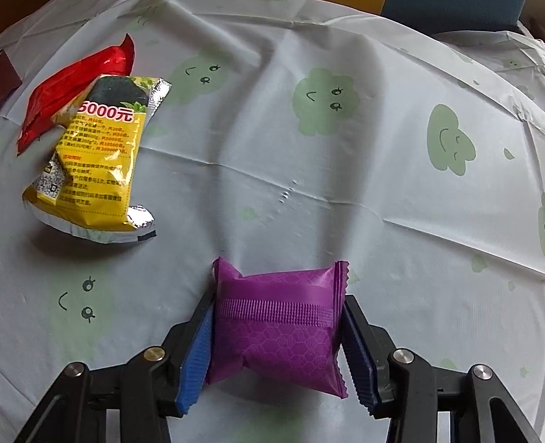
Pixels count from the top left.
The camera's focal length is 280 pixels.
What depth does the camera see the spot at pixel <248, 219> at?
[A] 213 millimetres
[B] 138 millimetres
[B]
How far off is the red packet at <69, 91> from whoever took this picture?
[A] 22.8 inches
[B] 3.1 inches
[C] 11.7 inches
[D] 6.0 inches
[D]
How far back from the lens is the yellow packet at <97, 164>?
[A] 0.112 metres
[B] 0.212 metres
[A]
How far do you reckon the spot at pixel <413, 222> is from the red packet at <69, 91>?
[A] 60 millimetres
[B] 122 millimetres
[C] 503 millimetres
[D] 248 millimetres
[D]
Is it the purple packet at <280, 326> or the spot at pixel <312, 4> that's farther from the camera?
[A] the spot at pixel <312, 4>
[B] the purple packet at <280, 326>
[A]
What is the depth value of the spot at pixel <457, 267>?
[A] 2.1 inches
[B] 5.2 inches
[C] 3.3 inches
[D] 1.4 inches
[B]
